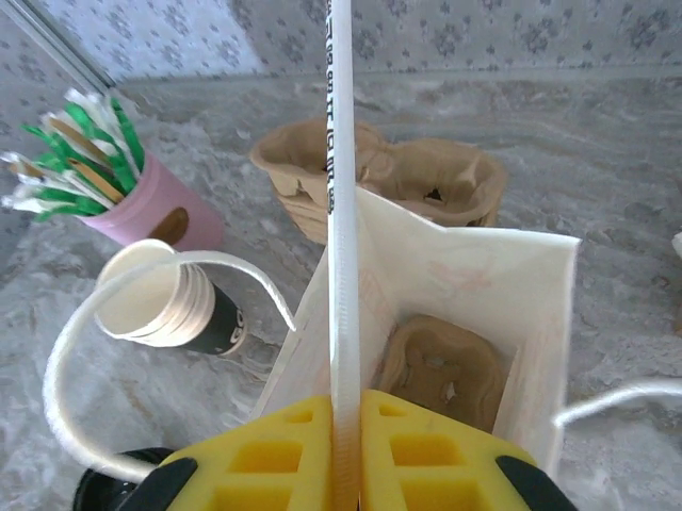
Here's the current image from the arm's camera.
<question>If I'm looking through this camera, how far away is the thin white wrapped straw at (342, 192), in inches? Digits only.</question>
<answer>3.4</answer>
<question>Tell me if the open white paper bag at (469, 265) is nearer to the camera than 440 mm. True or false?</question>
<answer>true</answer>
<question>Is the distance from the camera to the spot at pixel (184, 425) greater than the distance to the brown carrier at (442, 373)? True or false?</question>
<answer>true</answer>
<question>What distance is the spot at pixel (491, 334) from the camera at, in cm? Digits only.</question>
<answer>34.0</answer>
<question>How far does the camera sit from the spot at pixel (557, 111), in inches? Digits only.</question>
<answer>20.0</answer>
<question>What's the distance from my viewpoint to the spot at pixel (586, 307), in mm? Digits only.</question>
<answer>407</answer>
